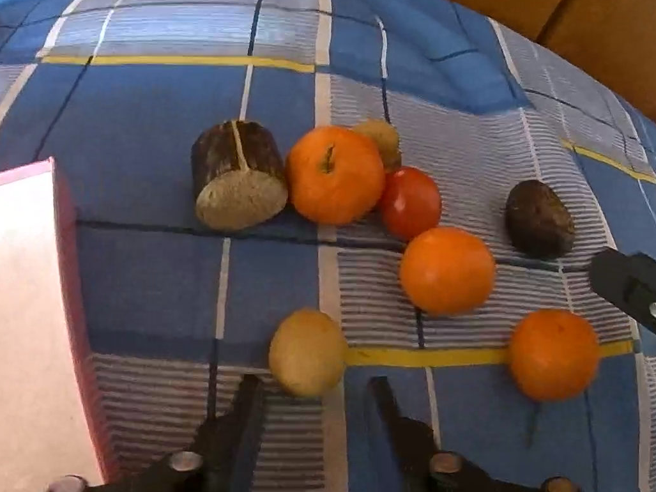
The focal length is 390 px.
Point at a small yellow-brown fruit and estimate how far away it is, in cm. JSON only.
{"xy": [310, 347], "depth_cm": 11.7}
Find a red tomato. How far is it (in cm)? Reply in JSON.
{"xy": [409, 203], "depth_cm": 14.7}
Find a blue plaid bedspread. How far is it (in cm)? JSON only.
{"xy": [115, 53], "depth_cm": 17.3}
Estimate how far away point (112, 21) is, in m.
0.176
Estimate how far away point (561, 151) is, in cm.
19.8
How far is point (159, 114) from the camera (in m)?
0.164
